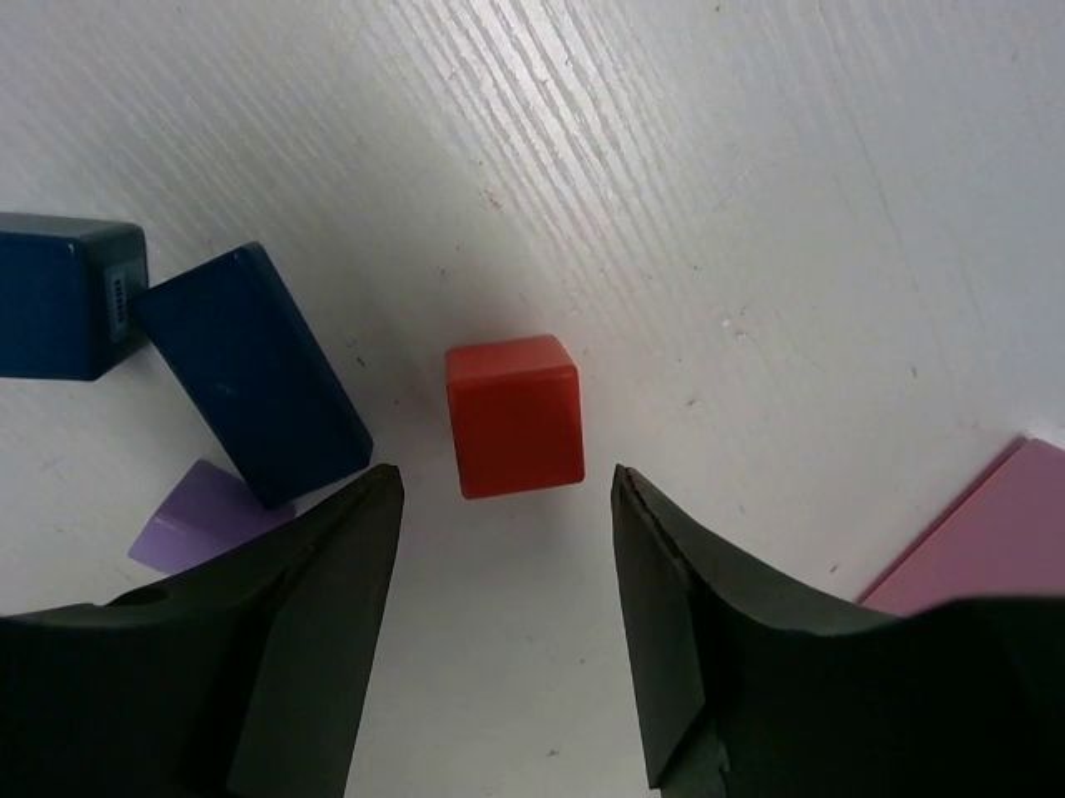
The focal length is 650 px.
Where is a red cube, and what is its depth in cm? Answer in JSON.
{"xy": [513, 418], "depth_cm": 14.8}
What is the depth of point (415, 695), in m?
0.209
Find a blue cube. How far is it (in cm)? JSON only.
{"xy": [65, 296], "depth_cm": 12.6}
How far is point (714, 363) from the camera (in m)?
0.181
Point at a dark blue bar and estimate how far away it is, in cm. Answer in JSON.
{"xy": [255, 374], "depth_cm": 15.2}
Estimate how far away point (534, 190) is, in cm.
15.9
